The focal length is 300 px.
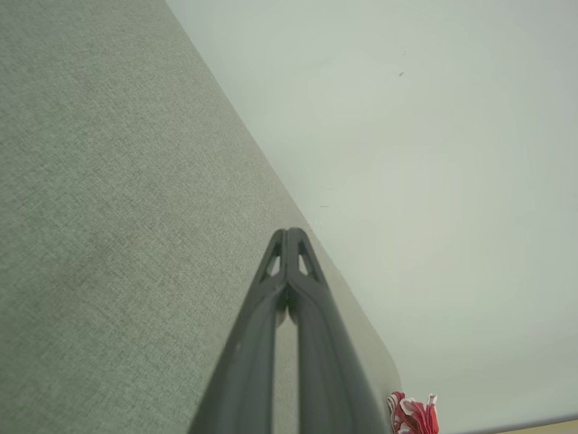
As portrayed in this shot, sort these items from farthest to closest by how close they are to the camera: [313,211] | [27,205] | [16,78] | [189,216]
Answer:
[313,211] → [189,216] → [16,78] → [27,205]

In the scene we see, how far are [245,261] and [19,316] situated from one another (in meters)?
0.196

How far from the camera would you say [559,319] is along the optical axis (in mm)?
830

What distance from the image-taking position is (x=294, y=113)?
22.94 inches

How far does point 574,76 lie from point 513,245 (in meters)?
0.380

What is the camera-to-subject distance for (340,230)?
71.1 cm

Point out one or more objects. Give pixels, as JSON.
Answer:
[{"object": "garment", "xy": [412, 415]}]

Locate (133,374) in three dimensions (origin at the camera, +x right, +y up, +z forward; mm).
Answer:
(-89, -90, 158)

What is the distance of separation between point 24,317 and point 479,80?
702mm

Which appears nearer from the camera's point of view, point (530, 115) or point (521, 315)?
point (530, 115)

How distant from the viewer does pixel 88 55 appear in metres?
0.223

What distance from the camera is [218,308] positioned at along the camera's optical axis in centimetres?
23.9

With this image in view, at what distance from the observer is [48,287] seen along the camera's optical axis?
13.8 centimetres

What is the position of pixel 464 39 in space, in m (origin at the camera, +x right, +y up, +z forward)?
(0.308, 0.311, 0.515)

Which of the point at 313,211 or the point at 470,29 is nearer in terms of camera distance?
the point at 470,29

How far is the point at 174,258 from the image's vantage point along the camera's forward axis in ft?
0.710

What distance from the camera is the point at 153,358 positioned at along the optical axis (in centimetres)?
17.2

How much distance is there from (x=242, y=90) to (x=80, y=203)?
1.513 ft
